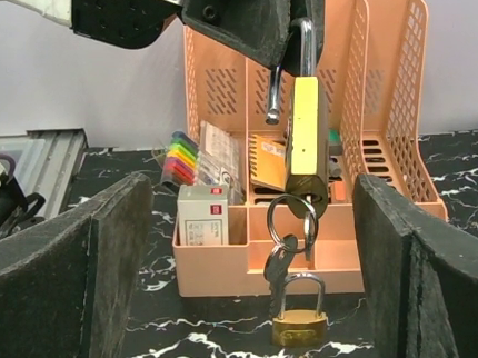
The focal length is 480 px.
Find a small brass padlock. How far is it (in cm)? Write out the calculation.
Location: (299, 326)
Edge pixels: (300, 274), (300, 346)
Span in pixels = 346 - 274 = 72 px
True span ≈ 8.1 cm
Depth = focal length · true span / span in pixels = 480 · 8.1 / 72 = 54.0 cm
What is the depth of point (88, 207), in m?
0.111
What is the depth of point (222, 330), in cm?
54.3
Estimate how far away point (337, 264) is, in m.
0.595
